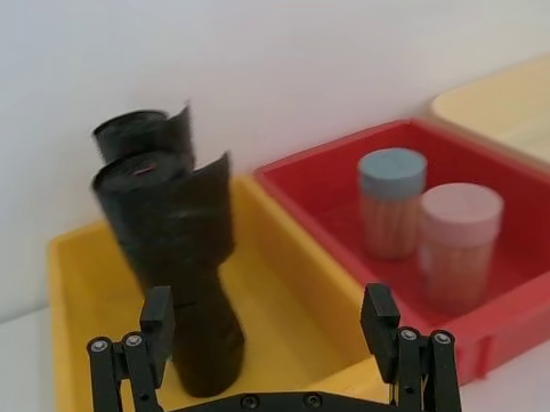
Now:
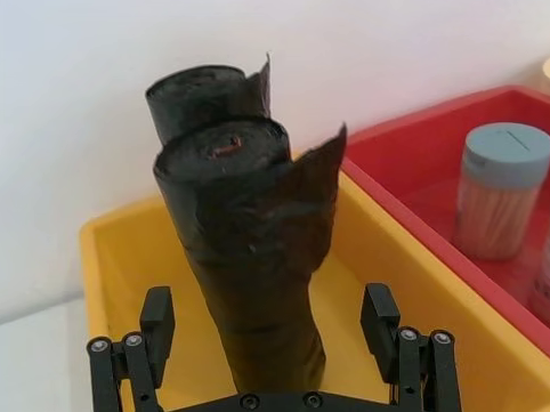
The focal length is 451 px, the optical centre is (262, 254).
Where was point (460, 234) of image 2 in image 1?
[364, 240]
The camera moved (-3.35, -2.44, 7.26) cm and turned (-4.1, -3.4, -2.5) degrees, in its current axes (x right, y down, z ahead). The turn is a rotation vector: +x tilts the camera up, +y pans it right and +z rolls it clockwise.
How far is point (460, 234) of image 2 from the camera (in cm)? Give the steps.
Same point in image 1: (364, 240)
Lens distortion: small
Without the rotation = (364, 240) rotated by (4.1, 3.4, 2.5) degrees = (394, 212)
Shift in x = 394 - 460 = -66 px
Pixels from centre = 394 - 262 = 132 px
Depth = (focal length · move right - pixels from centre · move ahead) / shift = (451 · (-3.35) - 132 · 7.26) / (-66) = (-1510.85 - 958.32) / (-66) = -2469.17 / (-66) = 37.4 cm
